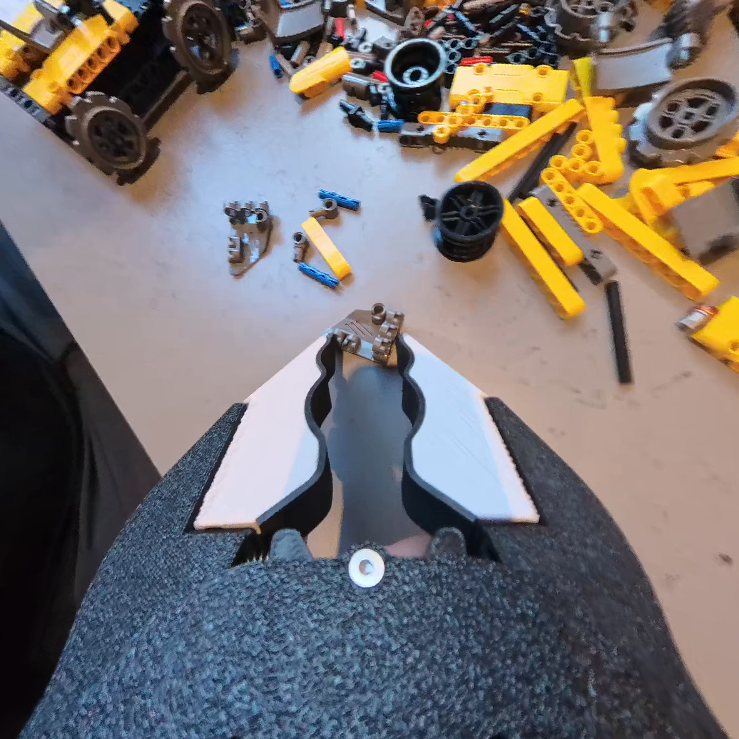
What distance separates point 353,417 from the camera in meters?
0.153

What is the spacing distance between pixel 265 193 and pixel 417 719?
0.720ft

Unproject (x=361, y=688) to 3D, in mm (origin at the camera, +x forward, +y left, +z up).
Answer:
(40, 1, -41)

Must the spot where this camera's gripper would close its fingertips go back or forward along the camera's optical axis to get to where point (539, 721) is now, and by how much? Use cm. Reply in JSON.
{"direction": "back", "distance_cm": 11.5}

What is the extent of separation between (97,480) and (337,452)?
0.785 feet

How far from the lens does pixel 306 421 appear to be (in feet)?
0.284

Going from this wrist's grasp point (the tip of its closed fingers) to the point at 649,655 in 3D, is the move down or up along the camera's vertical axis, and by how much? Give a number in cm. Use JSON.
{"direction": "down", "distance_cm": 5.6}

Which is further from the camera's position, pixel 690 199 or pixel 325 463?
pixel 690 199

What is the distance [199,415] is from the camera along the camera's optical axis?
166 mm

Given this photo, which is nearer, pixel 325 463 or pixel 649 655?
pixel 649 655

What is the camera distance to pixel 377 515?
14.3 cm

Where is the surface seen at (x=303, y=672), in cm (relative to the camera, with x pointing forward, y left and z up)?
(4.1, 0.9, -4.0)

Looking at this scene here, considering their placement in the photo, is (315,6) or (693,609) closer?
(693,609)

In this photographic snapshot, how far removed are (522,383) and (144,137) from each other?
26.3cm

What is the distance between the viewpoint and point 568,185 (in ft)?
0.488

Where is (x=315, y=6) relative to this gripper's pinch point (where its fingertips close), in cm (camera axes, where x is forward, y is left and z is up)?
(3.6, 3.3, 20.7)

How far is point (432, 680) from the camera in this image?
40mm

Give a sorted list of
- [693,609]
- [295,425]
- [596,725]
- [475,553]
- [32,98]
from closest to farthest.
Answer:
[596,725]
[475,553]
[295,425]
[693,609]
[32,98]

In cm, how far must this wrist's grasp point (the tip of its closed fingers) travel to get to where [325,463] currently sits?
8.7

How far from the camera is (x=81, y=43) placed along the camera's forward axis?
175mm

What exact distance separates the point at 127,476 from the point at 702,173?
0.402 m

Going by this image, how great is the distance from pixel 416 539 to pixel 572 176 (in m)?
0.188

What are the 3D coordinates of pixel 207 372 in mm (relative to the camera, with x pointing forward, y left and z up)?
(170, 89, -2)

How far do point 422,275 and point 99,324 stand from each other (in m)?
0.193

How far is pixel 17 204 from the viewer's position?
0.705 feet

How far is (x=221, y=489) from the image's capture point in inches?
2.69

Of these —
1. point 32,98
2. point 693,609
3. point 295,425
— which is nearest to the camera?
point 295,425
